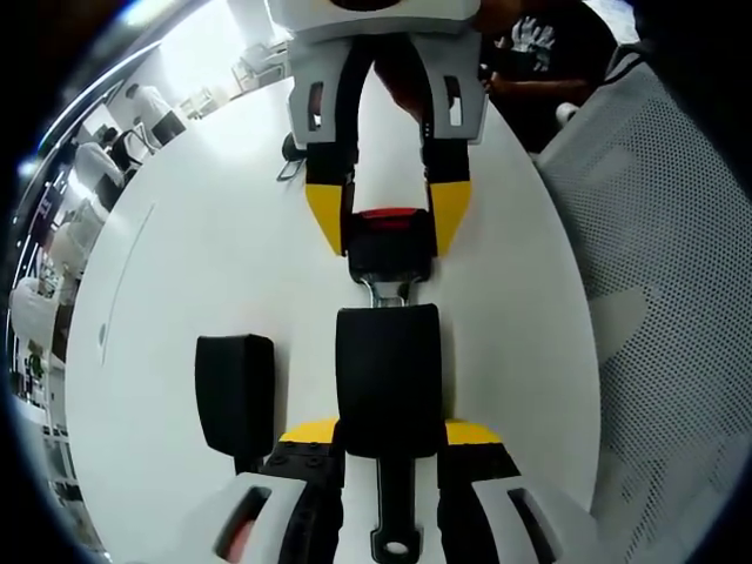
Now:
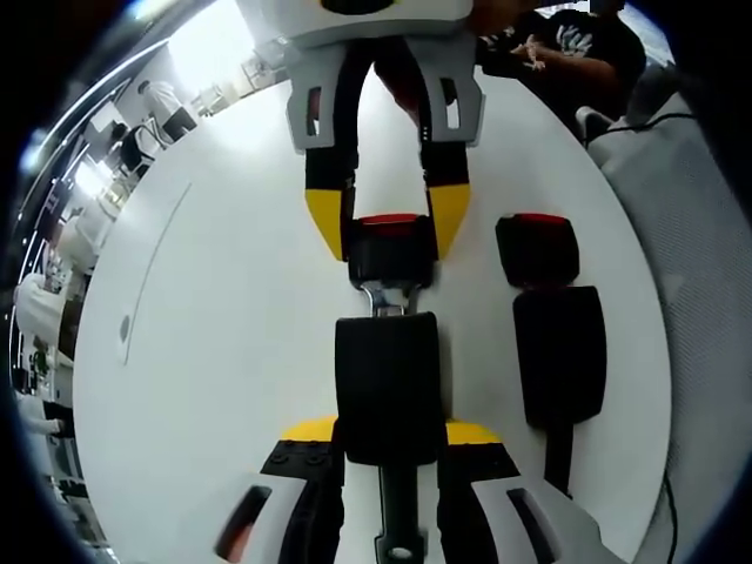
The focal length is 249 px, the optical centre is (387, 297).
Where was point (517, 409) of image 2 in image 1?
hidden
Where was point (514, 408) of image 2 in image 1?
hidden
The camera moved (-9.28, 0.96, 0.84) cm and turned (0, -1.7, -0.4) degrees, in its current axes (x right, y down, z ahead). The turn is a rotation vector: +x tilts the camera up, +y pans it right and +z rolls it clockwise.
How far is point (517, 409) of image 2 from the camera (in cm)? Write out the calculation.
Same point in image 1: hidden, so can't triangulate
Depth by eye ≈ 11.6 cm
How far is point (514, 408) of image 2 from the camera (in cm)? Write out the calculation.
Same point in image 1: hidden, so can't triangulate
Depth by eye ≈ 11.6 cm
